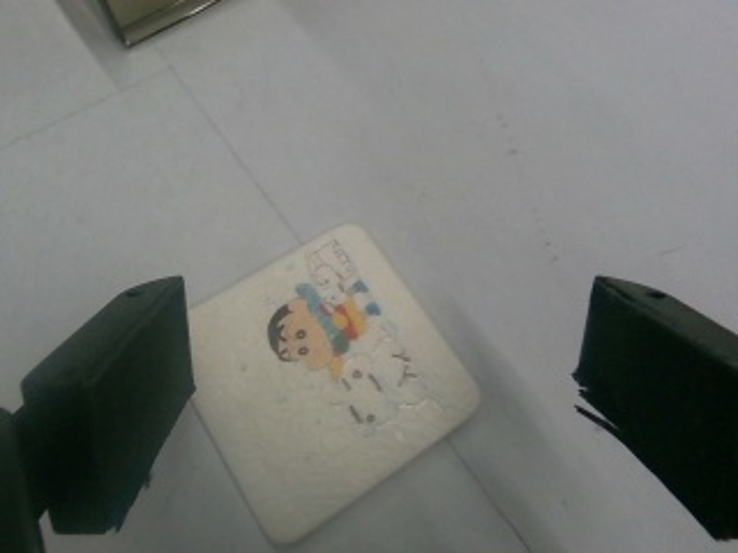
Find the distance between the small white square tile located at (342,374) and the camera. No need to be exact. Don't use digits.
One hundred eighteen millimetres
